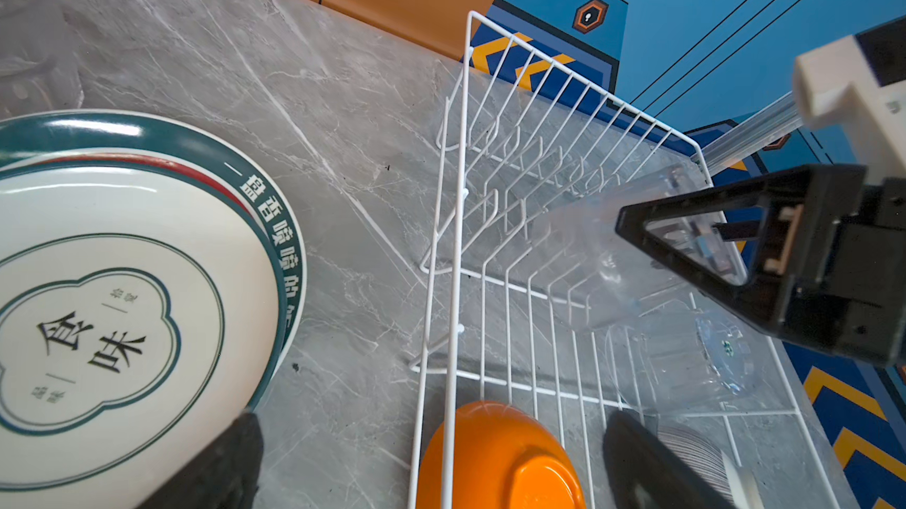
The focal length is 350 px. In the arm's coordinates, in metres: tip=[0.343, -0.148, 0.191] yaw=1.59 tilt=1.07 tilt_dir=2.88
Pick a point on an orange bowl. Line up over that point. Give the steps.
Orange bowl: pixel (517, 489)
Where the gripper would land: (309, 451)
Gap right in the picture ≈ 0.101 m
Gap up in the picture ≈ -0.020 m
Picture right, in the arm's axes = (cos(yaw), sin(yaw)) = (cos(1.59), sin(1.59)) = (-0.019, 1.000)
Picture up, in the arm's axes = (-sin(yaw), cos(yaw)) = (-1.000, -0.019)
Move = gap right × picture right + gap up × picture up = 0.101 × (-0.019, 1.000) + (-0.020) × (-1.000, -0.019) = (0.018, 0.101) m
Target = tip + move = (0.343, -0.148) + (0.018, 0.101) = (0.361, -0.047) m
Distance to move = √(0.018² + 0.101²) = 0.103 m
Lined up already (within 0.02 m)? 0.103 ≥ 0.02, so no
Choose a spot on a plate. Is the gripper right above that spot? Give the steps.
Plate: pixel (114, 277)
Where the gripper would land: (309, 451)
Gap right in the picture ≈ -0.125 m
Gap up in the picture ≈ 0.077 m
Picture right, in the arm's axes = (cos(yaw), sin(yaw)) = (cos(1.59), sin(1.59)) = (-0.019, 1.000)
Picture up, in the arm's axes = (-sin(yaw), cos(yaw)) = (-1.000, -0.019)
Move = gap right × picture right + gap up × picture up = -0.125 × (-0.019, 1.000) + 0.077 × (-1.000, -0.019) = (-0.075, -0.126) m
Target = tip + move = (0.343, -0.148) + (-0.075, -0.126) = (0.268, -0.274) m
Distance to move = √((-0.075)² + (-0.126)²) = 0.147 m
Lined up (within 0.02 m)? 0.147 ≥ 0.02, so no
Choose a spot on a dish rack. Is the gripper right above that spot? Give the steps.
Dish rack: pixel (506, 325)
Where the gripper would land: (309, 451)
Gap right in the picture ≈ 0.165 m
Gap up in the picture ≈ 0.097 m
Picture right, in the arm's axes = (cos(yaw), sin(yaw)) = (cos(1.59), sin(1.59)) = (-0.019, 1.000)
Picture up, in the arm's axes = (-sin(yaw), cos(yaw)) = (-1.000, -0.019)
Move = gap right × picture right + gap up × picture up = 0.165 × (-0.019, 1.000) + 0.097 × (-1.000, -0.019) = (-0.100, 0.163) m
Target = tip + move = (0.343, -0.148) + (-0.100, 0.163) = (0.243, 0.015) m
Distance to move = √((-0.100)² + 0.163²) = 0.191 m
Lined up (within 0.02 m)? 0.191 ≥ 0.02, so no
